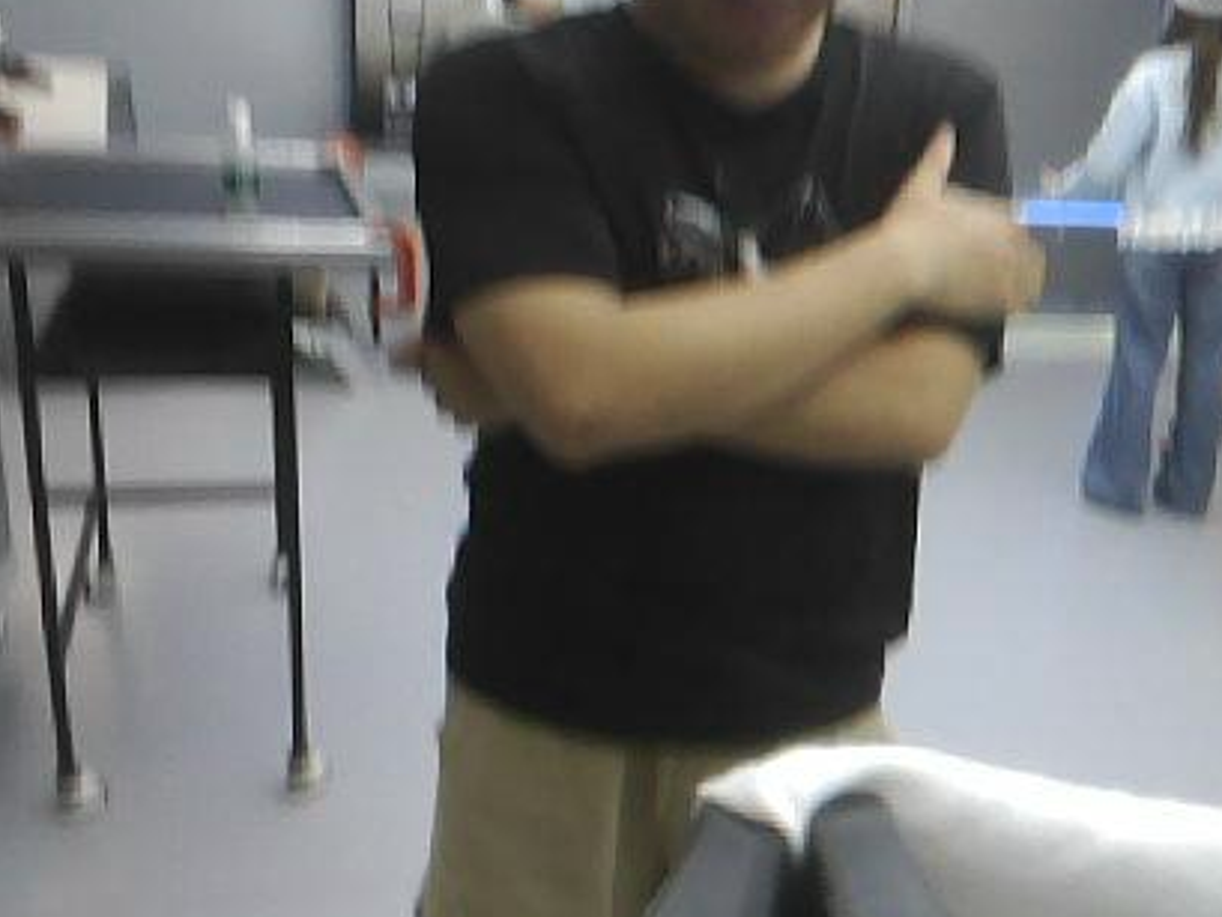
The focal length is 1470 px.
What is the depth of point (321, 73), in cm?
461.9
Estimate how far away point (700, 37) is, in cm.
84.0
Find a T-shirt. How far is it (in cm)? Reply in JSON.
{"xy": [694, 595], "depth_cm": 93.3}
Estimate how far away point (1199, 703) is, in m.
3.024
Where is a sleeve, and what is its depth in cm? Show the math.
Location: (509, 201)
Endpoints: (419, 200), (581, 156)
Apparent size = √((581 - 419)² + (200 - 156)²) = 168 px
Physical size ≈ 9.2 cm
Distance from the camera = focal length · physical size / apparent size = 1470 · 9.2 / 168 = 80.5 cm
